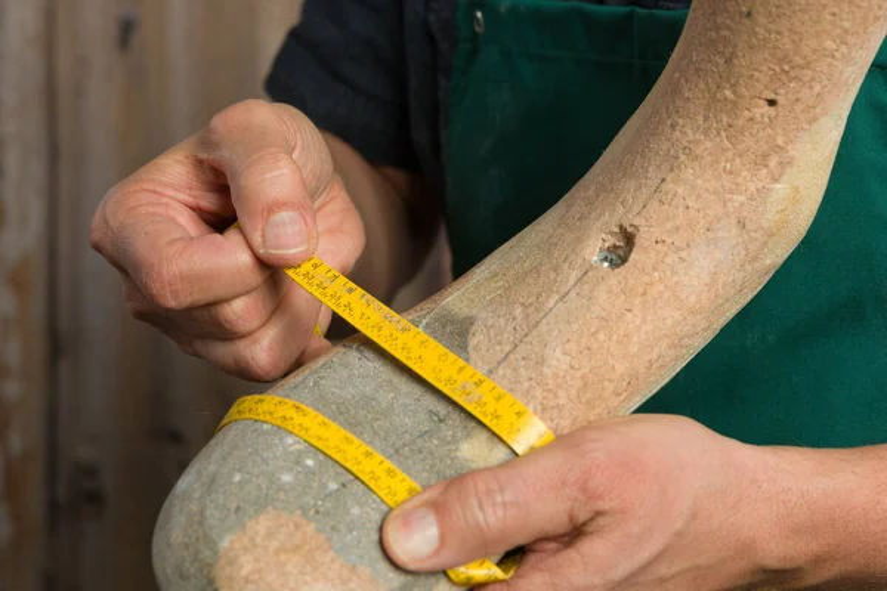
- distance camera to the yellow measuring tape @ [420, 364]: 53.3 centimetres
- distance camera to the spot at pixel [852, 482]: 54.0 centimetres
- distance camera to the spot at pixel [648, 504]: 49.5 centimetres
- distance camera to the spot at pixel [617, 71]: 66.6 centimetres
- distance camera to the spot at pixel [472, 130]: 73.3 centimetres
